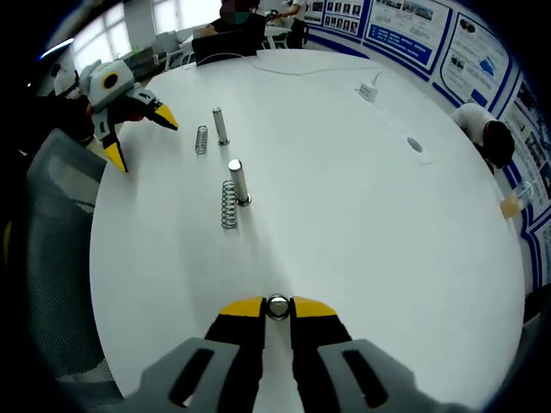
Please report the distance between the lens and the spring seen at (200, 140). Looks like 22.6 cm.
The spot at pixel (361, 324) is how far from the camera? 13.8 cm or so.
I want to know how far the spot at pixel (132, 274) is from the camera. That's 14.7 cm.
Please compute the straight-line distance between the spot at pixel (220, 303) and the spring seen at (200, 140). Best guess: 21.0 cm.
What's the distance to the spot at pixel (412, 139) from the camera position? Maybe 27.9 cm.
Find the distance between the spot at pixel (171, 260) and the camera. Depth: 16.0 cm.
